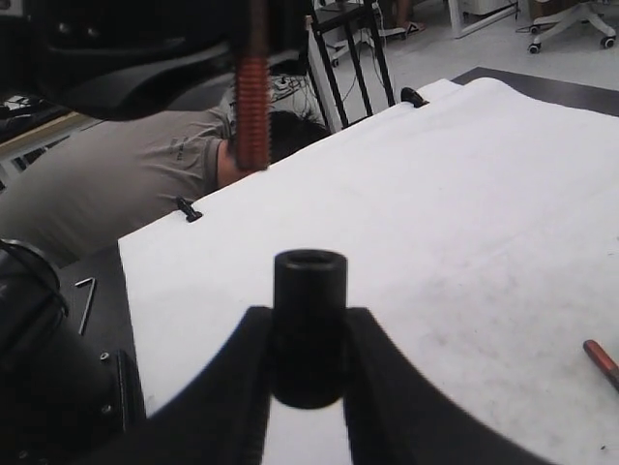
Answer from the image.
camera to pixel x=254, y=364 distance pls around 9 cm
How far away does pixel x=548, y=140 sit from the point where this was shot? around 57 cm
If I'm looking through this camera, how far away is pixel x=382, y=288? around 45 cm
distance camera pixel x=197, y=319 around 49 cm
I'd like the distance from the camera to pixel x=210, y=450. around 6 cm
